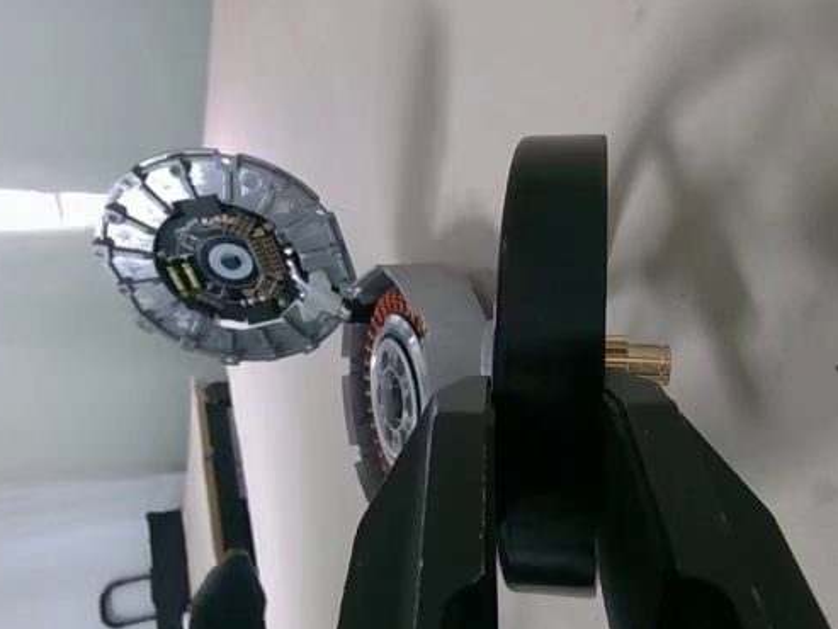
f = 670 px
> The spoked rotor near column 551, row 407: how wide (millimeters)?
14
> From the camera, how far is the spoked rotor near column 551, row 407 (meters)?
0.086
